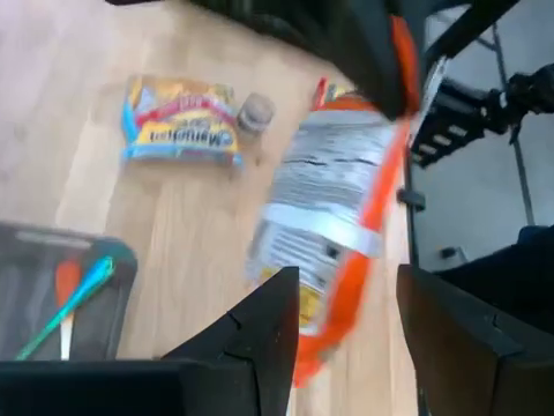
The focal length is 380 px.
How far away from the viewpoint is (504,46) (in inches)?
104.78

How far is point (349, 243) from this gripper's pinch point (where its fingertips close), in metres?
0.020

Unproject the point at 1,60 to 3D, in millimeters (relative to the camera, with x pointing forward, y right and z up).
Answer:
(429, -294, 158)

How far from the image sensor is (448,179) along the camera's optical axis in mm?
1929

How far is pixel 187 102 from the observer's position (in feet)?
1.489

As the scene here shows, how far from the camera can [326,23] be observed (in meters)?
0.138

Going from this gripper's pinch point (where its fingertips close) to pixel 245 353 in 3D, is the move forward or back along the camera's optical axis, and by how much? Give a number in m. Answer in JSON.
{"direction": "back", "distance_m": 0.048}

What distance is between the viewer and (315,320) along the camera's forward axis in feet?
0.418

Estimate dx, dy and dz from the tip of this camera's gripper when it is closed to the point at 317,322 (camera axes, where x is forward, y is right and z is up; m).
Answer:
(0.019, -0.006, -0.019)

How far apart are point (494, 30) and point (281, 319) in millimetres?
3378

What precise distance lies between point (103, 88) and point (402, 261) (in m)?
0.464

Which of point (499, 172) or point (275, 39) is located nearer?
point (275, 39)

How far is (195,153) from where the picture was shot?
448 mm

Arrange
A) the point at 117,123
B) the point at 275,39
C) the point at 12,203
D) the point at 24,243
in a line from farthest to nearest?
the point at 275,39, the point at 117,123, the point at 12,203, the point at 24,243

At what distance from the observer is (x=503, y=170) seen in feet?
7.106

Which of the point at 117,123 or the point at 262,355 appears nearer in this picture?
the point at 262,355

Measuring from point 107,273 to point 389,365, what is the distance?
36.7cm

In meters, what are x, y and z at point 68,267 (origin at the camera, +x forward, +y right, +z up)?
(0.378, -0.200, -0.058)

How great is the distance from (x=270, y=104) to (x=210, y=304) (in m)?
0.256

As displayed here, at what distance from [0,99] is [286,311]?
1.516ft

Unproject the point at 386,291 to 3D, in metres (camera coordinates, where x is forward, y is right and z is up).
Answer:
(0.526, 0.158, -0.121)

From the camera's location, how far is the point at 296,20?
0.153 meters

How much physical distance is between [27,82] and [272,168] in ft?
0.959

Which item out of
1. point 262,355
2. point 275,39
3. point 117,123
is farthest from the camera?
point 275,39

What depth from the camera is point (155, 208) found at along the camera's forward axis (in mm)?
440

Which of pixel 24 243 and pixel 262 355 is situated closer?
pixel 262 355

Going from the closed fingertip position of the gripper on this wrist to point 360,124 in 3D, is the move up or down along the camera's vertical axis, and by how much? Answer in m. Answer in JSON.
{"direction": "up", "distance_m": 0.052}
